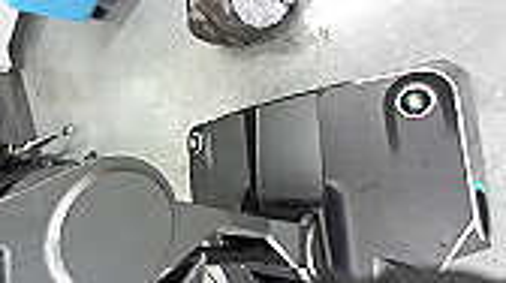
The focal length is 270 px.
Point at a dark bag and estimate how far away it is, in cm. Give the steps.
Pixel: (215, 25)
Endpoints: (188, 22), (281, 22)
Apparent size = 281 - 188 = 93 px
Actual size ≈ 28.1 cm
Depth = focal length × actual size / apparent size = 270 × 28.1 / 93 = 81.6 cm
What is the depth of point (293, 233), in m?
0.480
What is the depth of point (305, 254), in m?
0.478
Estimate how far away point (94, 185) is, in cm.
25.0
